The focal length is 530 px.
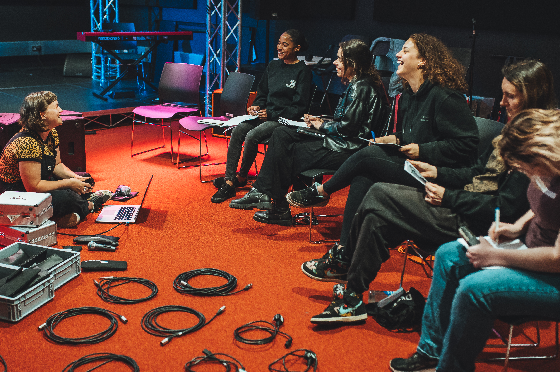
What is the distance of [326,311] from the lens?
2.58 m

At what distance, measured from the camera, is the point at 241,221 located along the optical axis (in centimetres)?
390

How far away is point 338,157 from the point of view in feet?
11.8

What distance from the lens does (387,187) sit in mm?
2532

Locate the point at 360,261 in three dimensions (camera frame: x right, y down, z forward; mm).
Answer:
(382, 361, 2512)

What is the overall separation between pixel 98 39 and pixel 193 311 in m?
5.68

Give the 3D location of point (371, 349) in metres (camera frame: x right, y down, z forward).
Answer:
(0.43, 0.76, 2.44)

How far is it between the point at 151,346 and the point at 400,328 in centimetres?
120

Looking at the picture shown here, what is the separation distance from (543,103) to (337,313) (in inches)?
53.1

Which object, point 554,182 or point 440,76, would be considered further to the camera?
point 440,76

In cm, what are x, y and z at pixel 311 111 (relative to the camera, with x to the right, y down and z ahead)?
(30, -71, 503)

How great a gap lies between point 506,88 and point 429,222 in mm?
704

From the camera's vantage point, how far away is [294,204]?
336 centimetres

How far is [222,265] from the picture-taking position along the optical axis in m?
3.20

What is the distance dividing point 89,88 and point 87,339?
6544 mm

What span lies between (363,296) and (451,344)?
1.04 meters

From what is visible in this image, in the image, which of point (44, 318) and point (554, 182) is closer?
point (554, 182)

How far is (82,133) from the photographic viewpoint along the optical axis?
4.73 metres

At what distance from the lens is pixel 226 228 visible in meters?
3.75

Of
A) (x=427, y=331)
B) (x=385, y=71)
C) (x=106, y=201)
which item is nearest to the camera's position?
(x=427, y=331)

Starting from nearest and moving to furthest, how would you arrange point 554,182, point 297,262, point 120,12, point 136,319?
point 554,182 < point 136,319 < point 297,262 < point 120,12

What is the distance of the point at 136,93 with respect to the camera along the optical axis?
830 cm

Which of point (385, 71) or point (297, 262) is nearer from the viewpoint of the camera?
point (297, 262)
